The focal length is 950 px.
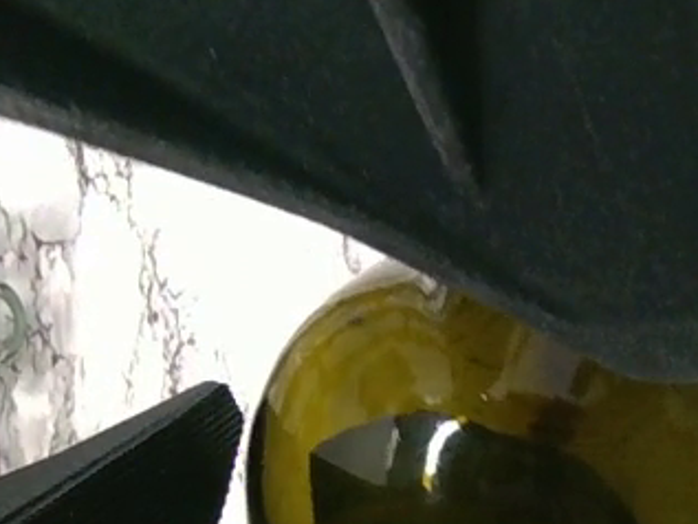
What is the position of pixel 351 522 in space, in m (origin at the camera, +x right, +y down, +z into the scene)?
(0.001, 0.031, 0.117)

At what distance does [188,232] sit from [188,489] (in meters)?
0.213

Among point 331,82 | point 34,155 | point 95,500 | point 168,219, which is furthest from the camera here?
point 34,155

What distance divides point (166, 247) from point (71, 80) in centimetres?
28.1

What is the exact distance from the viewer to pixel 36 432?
36.8 cm

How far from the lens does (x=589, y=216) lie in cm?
7.2

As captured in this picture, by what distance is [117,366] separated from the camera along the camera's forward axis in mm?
353

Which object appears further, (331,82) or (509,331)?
(509,331)

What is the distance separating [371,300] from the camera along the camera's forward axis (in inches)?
5.03

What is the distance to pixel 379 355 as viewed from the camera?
0.120 metres

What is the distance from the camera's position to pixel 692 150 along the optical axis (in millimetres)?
65

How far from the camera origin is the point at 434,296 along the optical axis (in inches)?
4.73

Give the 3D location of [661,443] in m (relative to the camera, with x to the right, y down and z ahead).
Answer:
(0.038, 0.023, 0.113)

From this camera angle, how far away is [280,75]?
0.218 ft

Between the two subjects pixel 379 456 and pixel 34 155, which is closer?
pixel 379 456

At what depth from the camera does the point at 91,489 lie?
10.8 centimetres

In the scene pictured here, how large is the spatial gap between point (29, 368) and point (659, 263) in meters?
0.328

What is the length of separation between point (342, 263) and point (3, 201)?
13.8cm

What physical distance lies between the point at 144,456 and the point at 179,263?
226mm

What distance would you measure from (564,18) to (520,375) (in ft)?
0.194

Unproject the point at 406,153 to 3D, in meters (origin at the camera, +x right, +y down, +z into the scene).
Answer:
(0.004, -0.008, 0.070)

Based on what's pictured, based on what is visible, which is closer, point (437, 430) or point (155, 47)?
point (155, 47)

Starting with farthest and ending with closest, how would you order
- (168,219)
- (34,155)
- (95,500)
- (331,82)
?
(34,155) > (168,219) > (95,500) > (331,82)
